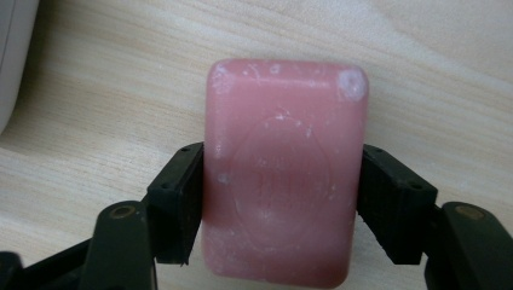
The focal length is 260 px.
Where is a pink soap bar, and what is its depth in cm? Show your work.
Position in the image: (287, 105)
Edges: (204, 167), (359, 177)
Apparent size = √((359 − 204)² + (177 − 167)²) = 155 px
Physical size ≈ 4.8 cm
Depth = focal length × physical size / apparent size = 260 × 4.8 / 155 = 8.1 cm
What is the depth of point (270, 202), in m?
0.081
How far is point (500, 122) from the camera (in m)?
0.106
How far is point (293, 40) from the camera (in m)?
0.108
